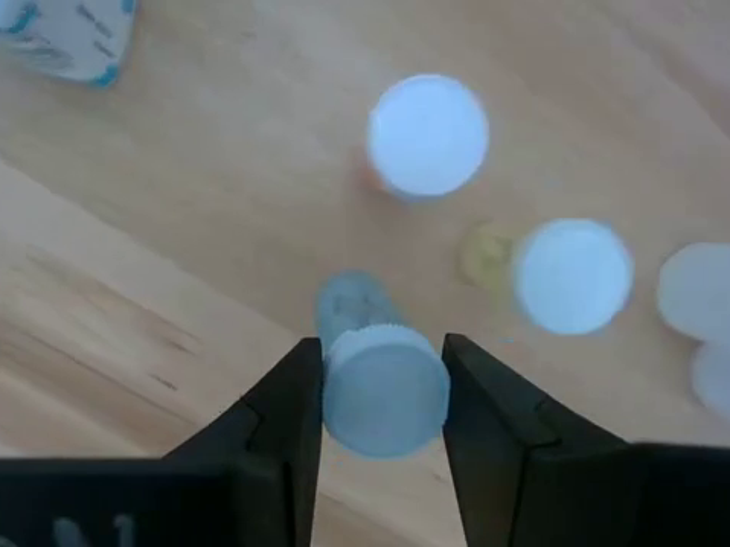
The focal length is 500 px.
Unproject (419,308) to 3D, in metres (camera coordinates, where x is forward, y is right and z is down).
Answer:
(0.334, 0.036, 0.024)

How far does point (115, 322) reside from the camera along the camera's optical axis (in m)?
0.309

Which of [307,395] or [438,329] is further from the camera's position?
[438,329]

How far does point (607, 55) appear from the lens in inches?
12.88

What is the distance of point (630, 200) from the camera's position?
342mm

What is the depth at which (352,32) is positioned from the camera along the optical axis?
0.305m

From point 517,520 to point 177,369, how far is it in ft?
0.956

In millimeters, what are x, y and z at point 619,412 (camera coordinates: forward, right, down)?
(362, 179, 99)

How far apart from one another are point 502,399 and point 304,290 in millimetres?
253

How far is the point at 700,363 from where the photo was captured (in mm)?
362

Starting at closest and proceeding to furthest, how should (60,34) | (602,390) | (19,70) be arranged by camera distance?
(60,34) → (19,70) → (602,390)

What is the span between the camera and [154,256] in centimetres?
30.7

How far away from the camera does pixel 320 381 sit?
9.5 cm

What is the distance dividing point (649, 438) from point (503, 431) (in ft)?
1.191

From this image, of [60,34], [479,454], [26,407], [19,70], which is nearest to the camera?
[479,454]

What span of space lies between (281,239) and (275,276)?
2.4 centimetres

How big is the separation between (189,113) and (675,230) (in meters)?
0.329

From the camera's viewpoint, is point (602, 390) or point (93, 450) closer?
point (93, 450)

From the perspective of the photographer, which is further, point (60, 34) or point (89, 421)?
point (89, 421)

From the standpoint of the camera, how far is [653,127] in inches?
13.28

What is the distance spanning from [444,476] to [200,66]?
1.041 feet

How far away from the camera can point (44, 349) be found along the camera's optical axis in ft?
1.000

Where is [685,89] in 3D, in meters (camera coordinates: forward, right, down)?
(0.336, 0.205, -0.119)
